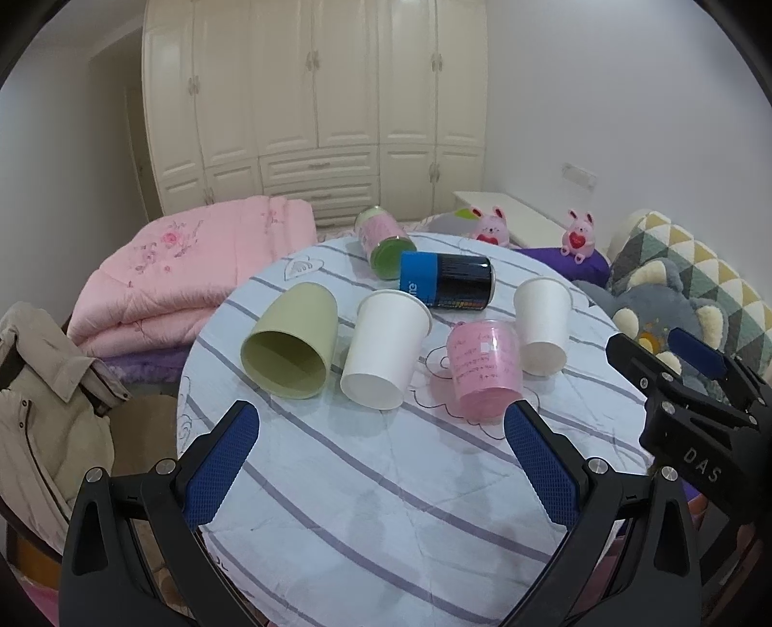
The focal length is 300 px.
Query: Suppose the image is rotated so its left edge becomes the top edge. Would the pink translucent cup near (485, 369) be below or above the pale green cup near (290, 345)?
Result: below
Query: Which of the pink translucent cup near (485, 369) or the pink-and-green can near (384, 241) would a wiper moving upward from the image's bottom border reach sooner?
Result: the pink translucent cup
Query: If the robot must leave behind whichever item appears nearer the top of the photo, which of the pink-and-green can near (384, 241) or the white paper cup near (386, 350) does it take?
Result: the white paper cup
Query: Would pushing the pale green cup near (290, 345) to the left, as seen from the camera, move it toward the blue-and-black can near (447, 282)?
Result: no
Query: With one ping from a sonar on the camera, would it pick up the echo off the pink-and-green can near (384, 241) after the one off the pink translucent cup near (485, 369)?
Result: yes
